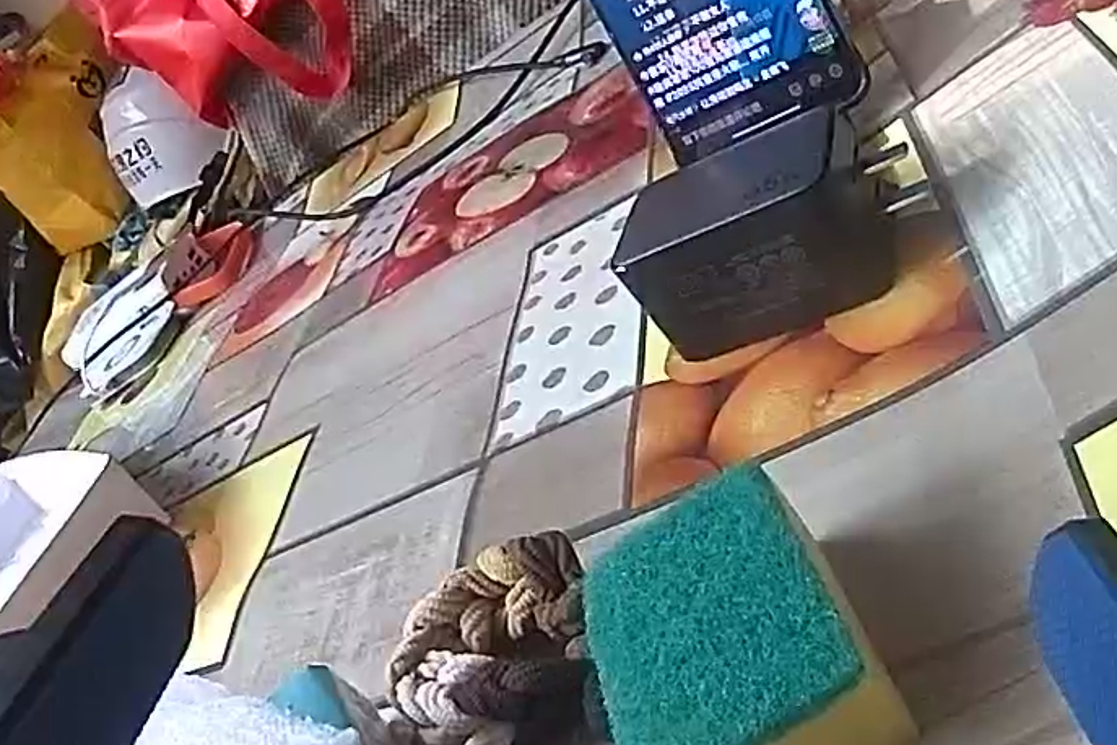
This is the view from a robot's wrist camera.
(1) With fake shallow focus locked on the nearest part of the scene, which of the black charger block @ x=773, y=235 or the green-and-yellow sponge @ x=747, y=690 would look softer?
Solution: The black charger block.
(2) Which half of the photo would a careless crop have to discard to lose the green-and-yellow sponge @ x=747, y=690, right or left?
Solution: Right.
